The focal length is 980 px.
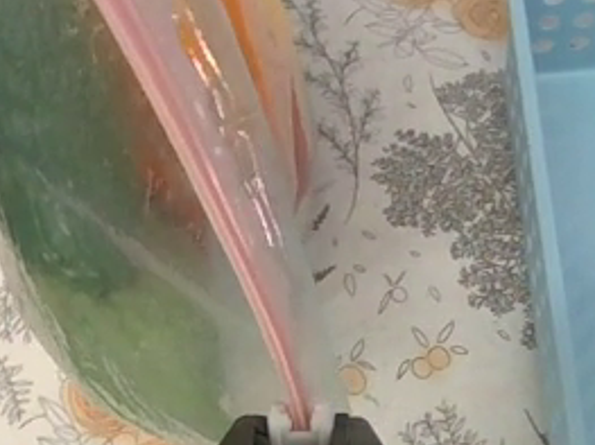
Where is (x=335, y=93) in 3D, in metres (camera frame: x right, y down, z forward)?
(0.017, -0.057, 0.448)

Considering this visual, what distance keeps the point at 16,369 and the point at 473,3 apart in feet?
0.861

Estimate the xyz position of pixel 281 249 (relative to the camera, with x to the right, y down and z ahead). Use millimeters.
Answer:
(-2, 4, 153)

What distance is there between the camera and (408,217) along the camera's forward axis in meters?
0.422

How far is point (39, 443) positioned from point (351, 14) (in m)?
0.238

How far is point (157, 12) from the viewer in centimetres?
16.0

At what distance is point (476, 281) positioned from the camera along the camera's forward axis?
40.9cm

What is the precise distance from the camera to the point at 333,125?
1.450 ft

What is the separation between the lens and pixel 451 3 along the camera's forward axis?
46.2 centimetres

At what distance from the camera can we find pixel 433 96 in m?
0.444

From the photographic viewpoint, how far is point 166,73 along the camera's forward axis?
0.157m

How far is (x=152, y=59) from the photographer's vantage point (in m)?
0.158

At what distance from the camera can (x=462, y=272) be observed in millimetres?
411

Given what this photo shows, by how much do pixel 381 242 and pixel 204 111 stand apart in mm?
268

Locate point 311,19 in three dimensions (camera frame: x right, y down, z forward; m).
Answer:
(0.006, -0.093, 0.464)
